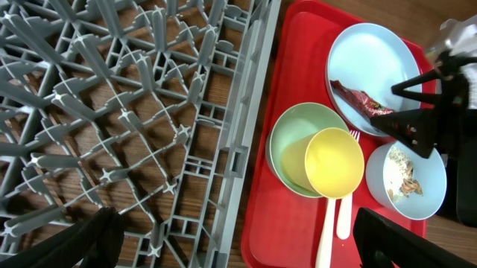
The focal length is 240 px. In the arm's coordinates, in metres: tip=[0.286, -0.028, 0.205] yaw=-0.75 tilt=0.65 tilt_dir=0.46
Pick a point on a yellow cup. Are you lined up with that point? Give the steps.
Yellow cup: pixel (323, 158)
Spot straight below the gripper: (192, 185)
Error right in the image ≈ 0.168 m
Error up in the image ≈ 0.035 m
Image right, in the arm's axes = (cos(yaw), sin(yaw)) = (cos(-0.75), sin(-0.75)) = (0.732, -0.682)
Image up, in the arm's axes = (-sin(yaw), cos(yaw)) = (0.682, 0.732)
Move = error right × image right + error up × image up = 0.168 × (0.732, -0.682) + 0.035 × (0.682, 0.732) = (0.147, -0.089) m
New position = tip + move = (0.286, -0.028) + (0.147, -0.089) = (0.433, -0.117) m
Distance to move = √(0.147² + (-0.089)²) = 0.172 m
Lined up (within 0.02 m)? 0.172 ≥ 0.02, so no
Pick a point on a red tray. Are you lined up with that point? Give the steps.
Red tray: pixel (285, 215)
Spot straight below the gripper: (192, 185)
Error right in the image ≈ 0.129 m
Error up in the image ≈ -0.042 m
Image right, in the arm's axes = (cos(yaw), sin(yaw)) = (cos(-0.75), sin(-0.75)) = (0.732, -0.682)
Image up, in the arm's axes = (-sin(yaw), cos(yaw)) = (0.682, 0.732)
Move = error right × image right + error up × image up = 0.129 × (0.732, -0.682) + (-0.042) × (0.682, 0.732) = (0.066, -0.119) m
New position = tip + move = (0.286, -0.028) + (0.066, -0.119) = (0.352, -0.147) m
Distance to move = √(0.066² + (-0.119)²) = 0.136 m
Lined up (within 0.02 m)? 0.136 ≥ 0.02, so no
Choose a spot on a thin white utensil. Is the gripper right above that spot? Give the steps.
Thin white utensil: pixel (343, 224)
Spot straight below the gripper: (192, 185)
Error right in the image ≈ 0.217 m
Error up in the image ≈ -0.057 m
Image right, in the arm's axes = (cos(yaw), sin(yaw)) = (cos(-0.75), sin(-0.75)) = (0.732, -0.682)
Image up, in the arm's axes = (-sin(yaw), cos(yaw)) = (0.682, 0.732)
Move = error right × image right + error up × image up = 0.217 × (0.732, -0.682) + (-0.057) × (0.682, 0.732) = (0.120, -0.190) m
New position = tip + move = (0.286, -0.028) + (0.120, -0.190) = (0.406, -0.218) m
Distance to move = √(0.120² + (-0.190)²) = 0.225 m
Lined up (within 0.02 m)? 0.225 ≥ 0.02, so no
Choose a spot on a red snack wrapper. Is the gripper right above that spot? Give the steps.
Red snack wrapper: pixel (360, 100)
Spot straight below the gripper: (192, 185)
Error right in the image ≈ 0.249 m
Error up in the image ≈ 0.127 m
Image right, in the arm's axes = (cos(yaw), sin(yaw)) = (cos(-0.75), sin(-0.75)) = (0.732, -0.682)
Image up, in the arm's axes = (-sin(yaw), cos(yaw)) = (0.682, 0.732)
Move = error right × image right + error up × image up = 0.249 × (0.732, -0.682) + 0.127 × (0.682, 0.732) = (0.269, -0.077) m
New position = tip + move = (0.286, -0.028) + (0.269, -0.077) = (0.555, -0.105) m
Distance to move = √(0.269² + (-0.077)²) = 0.280 m
Lined up (within 0.02 m)? 0.280 ≥ 0.02, so no
